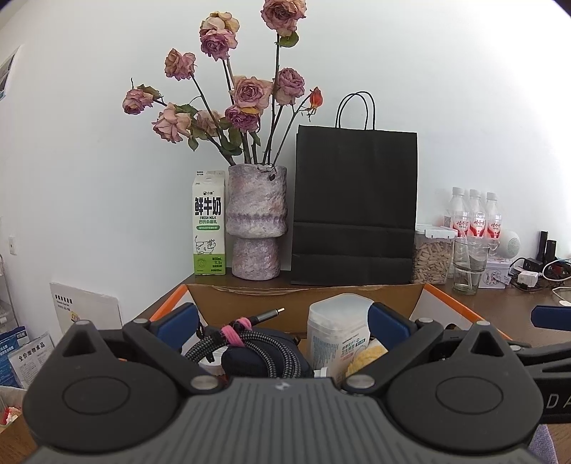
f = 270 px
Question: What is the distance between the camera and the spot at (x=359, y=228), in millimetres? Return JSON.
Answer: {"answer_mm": 527}

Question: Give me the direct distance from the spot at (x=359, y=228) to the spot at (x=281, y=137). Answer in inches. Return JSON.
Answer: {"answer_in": 11.1}

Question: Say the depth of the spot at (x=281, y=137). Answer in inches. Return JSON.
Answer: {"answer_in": 23.6}

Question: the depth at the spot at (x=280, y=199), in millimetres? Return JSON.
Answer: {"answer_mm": 552}

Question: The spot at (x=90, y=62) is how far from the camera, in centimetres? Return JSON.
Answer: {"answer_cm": 62.6}

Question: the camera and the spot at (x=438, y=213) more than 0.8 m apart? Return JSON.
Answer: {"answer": false}

